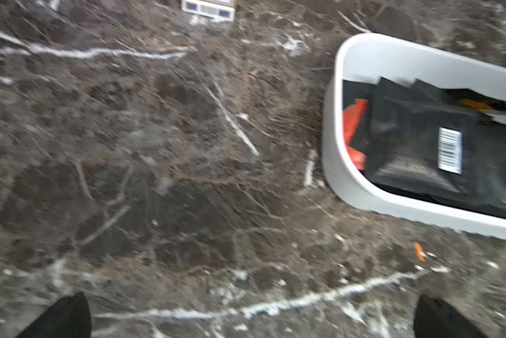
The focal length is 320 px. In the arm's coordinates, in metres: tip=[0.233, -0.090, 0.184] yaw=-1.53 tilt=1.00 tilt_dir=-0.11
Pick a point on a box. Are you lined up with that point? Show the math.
Box: pixel (455, 221)
Where the gripper would land if lowered straight down: (209, 320)
Offset right in the image ≈ 0.198 m
Offset up in the image ≈ 0.067 m
Image right, in the arm's axes = (cos(yaw), sin(yaw)) = (cos(-1.53), sin(-1.53)) = (0.041, -0.999)
Image up, in the arm's axes = (-sin(yaw), cos(yaw)) = (0.999, 0.041)
Move = offset right × image right + offset up × image up = 0.198 × (0.041, -0.999) + 0.067 × (0.999, 0.041) = (0.075, -0.195) m
Target = tip + move = (0.233, -0.090) + (0.075, -0.195) = (0.308, -0.285) m
Length of the move = √(0.075² + (-0.195)²) = 0.209 m
Lined up (within 0.02 m)? 0.209 ≥ 0.02, so no
